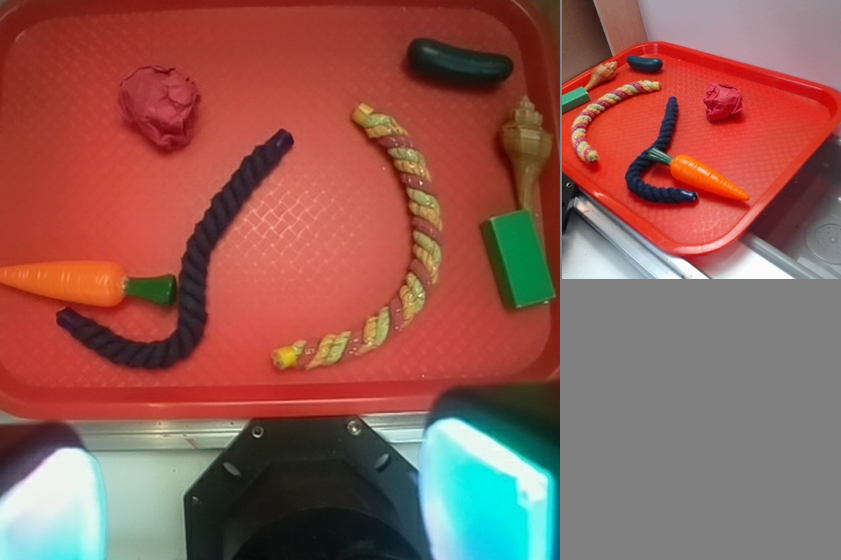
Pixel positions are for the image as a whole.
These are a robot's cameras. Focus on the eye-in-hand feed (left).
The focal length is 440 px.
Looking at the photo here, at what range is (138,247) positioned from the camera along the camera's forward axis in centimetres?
27.5

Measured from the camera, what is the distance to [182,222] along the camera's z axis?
0.911 feet

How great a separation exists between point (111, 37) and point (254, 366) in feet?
0.785

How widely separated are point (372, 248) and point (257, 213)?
0.076m

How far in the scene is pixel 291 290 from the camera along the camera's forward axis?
0.276 metres

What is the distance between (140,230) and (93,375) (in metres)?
0.095

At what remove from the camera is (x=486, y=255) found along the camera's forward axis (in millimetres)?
283

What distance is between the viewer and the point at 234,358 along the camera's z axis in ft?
0.885

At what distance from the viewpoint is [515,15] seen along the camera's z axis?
29.5cm

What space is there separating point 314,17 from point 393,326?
0.699 feet

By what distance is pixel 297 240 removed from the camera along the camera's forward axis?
0.917 feet

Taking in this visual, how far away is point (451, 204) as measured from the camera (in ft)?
0.939

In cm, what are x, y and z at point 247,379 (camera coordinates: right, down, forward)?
(-2.0, 6.1, 26.9)

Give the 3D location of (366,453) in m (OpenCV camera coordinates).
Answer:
(0.050, 0.100, 0.249)

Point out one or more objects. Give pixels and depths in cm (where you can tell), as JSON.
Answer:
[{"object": "blue rope", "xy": [204, 257]}, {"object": "carrot", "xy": [80, 284], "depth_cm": 26.0}]
